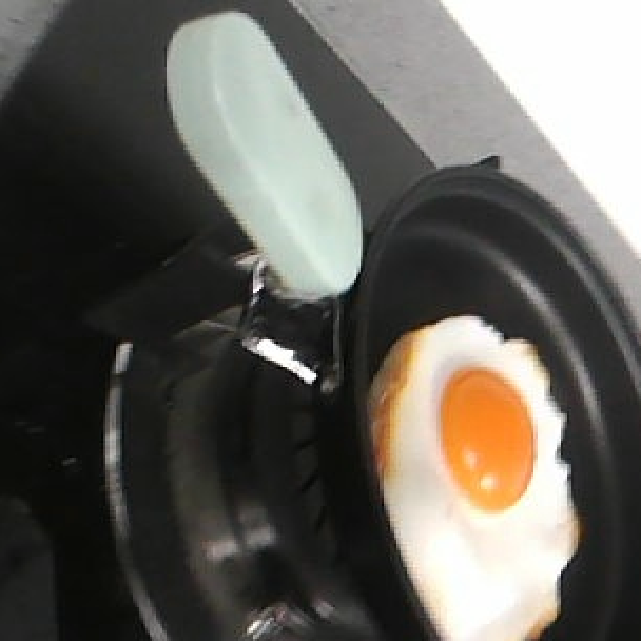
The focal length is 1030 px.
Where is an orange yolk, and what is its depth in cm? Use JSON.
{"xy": [490, 437], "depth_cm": 29.0}
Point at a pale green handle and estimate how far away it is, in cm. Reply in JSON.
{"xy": [264, 152], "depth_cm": 19.1}
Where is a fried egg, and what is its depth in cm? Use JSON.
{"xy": [477, 479], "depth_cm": 28.5}
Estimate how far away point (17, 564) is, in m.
0.091
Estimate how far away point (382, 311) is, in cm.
29.1
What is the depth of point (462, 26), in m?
0.519
